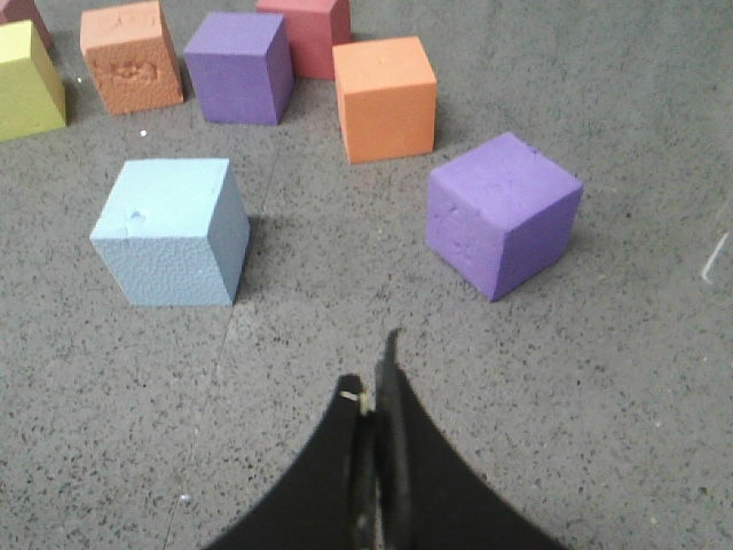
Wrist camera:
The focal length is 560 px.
Operator: If you cut the photo in half but wanted to keep the purple cube at [502, 203], which half would you throw away, left or right?
Options: right | left
Robot: left
Operator: To increase the gap between the purple cube at [502, 203] and the block at [172, 229] by moving only the purple cube at [502, 203], do I sweep it right or left in the image?
Options: right | left
Robot: right
